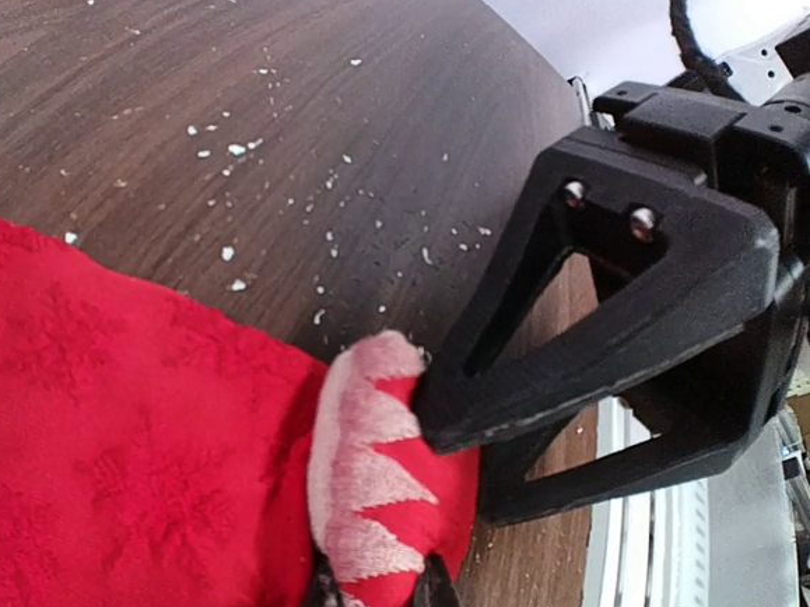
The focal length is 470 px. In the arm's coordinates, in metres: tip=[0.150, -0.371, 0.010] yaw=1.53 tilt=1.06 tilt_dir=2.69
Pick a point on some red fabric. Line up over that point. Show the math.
Red fabric: at (112, 434)
Spot straight below the gripper: (379, 575)
Offset right in the image ≈ -0.058 m
Offset up in the image ≈ 0.023 m
Image right, in the arm's axes = (cos(yaw), sin(yaw)) = (cos(1.53), sin(1.53)) = (0.041, 0.999)
Image up, in the arm's axes = (-sin(yaw), cos(yaw)) = (-0.999, 0.041)
Move = offset right × image right + offset up × image up = -0.058 × (0.041, 0.999) + 0.023 × (-0.999, 0.041) = (-0.025, -0.057) m
Target = tip + move = (0.150, -0.371) + (-0.025, -0.057) = (0.125, -0.428) m
Length of the move = √((-0.025)² + (-0.057)²) = 0.062 m
Lined up before moving (within 0.02 m)? 0.062 ≥ 0.02, so no
